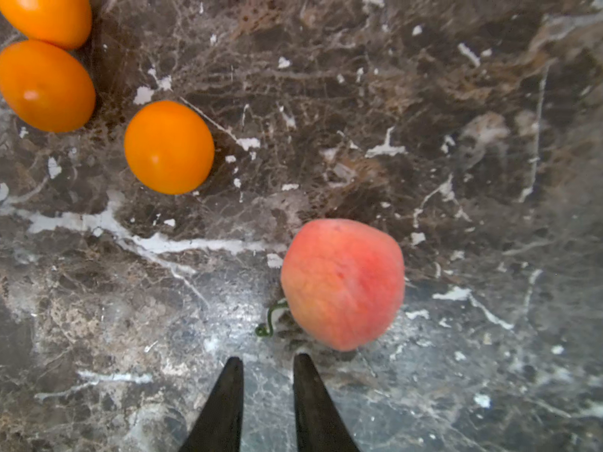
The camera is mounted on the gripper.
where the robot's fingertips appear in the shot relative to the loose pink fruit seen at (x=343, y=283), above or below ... below
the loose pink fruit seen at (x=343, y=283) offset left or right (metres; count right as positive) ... 0.020
